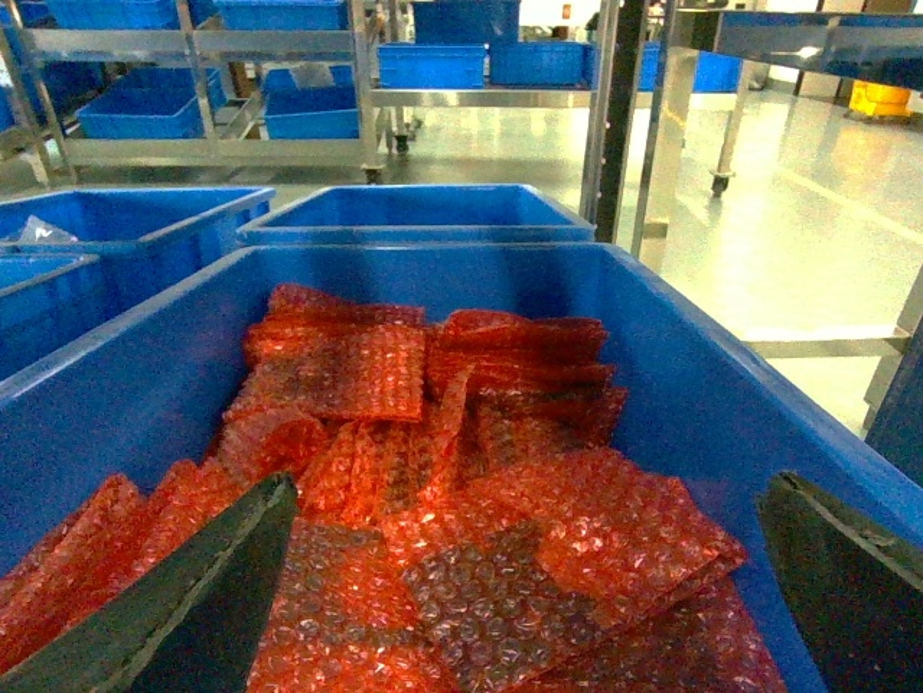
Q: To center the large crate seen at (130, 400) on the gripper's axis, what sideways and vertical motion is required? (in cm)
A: The alignment correction needed for the large crate seen at (130, 400) in gripper coordinates is 20.5cm to the left and 11.3cm down.
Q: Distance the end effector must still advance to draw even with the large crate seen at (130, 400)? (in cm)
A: Along the gripper's pointing direction, the large crate seen at (130, 400) lies ahead of the fingertips by 19.0cm.
